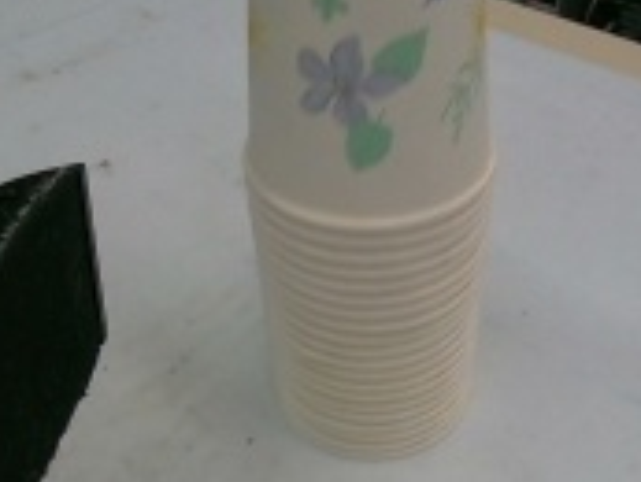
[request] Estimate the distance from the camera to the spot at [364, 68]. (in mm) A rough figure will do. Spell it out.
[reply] one hundred eighty-two millimetres
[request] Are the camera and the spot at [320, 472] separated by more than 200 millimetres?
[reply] yes
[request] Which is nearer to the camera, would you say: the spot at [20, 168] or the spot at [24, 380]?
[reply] the spot at [24, 380]
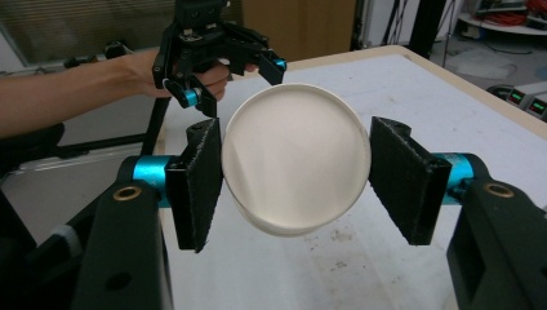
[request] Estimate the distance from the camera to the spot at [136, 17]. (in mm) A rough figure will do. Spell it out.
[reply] two thousand one hundred thirty-four millimetres
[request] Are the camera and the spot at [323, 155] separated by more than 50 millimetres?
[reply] yes
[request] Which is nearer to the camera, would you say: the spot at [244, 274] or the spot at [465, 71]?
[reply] the spot at [244, 274]
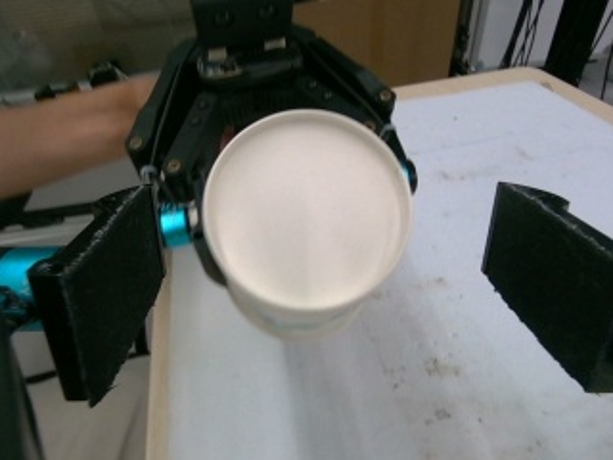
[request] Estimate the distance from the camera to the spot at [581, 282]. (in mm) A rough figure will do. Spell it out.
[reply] seventy-four millimetres
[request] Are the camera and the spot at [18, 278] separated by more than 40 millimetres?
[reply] yes
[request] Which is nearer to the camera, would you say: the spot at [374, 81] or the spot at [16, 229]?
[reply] the spot at [374, 81]
